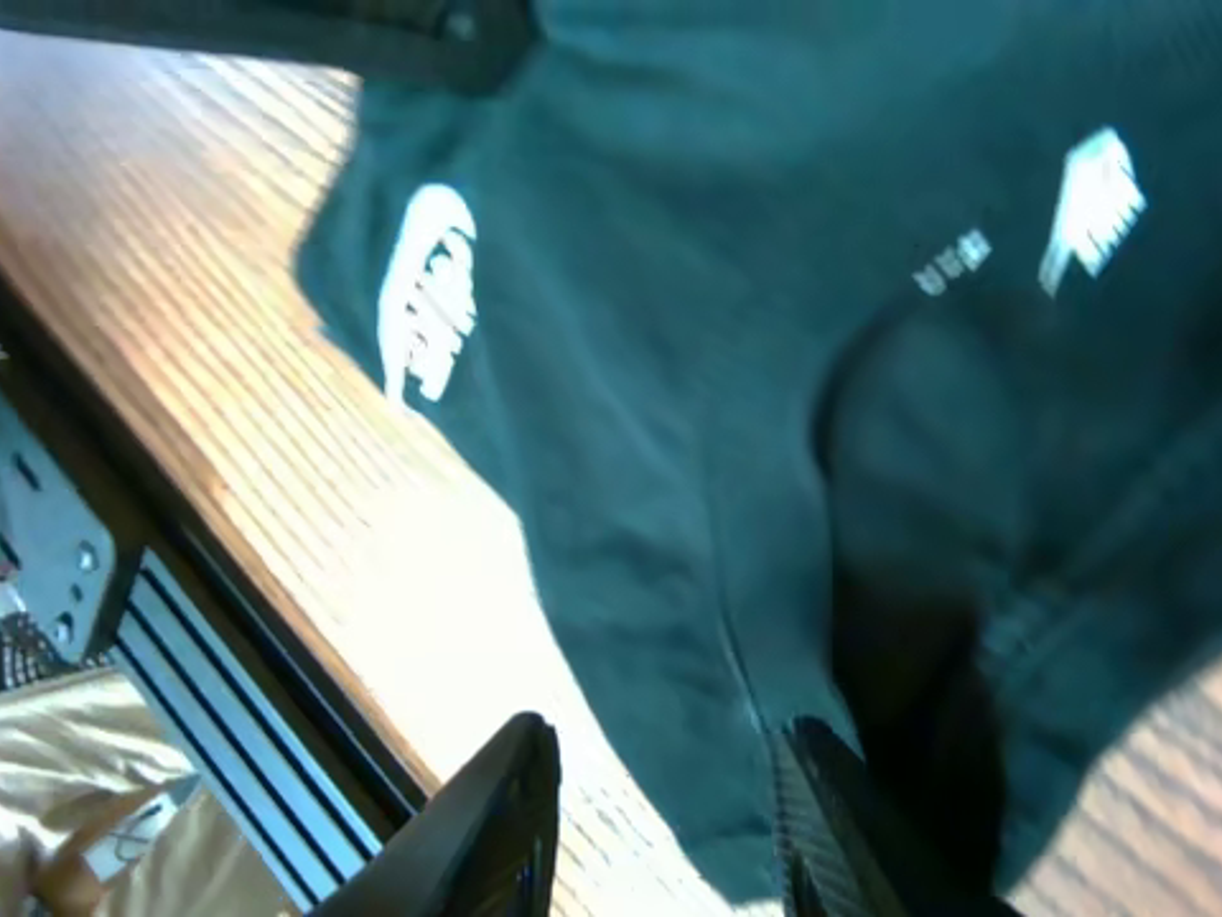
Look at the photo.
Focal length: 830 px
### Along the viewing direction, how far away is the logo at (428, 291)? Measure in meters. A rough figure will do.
0.19 m

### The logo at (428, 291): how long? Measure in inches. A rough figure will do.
2 in

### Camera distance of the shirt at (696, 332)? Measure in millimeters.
159 mm

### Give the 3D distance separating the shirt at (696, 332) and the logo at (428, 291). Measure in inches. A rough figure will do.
3 in

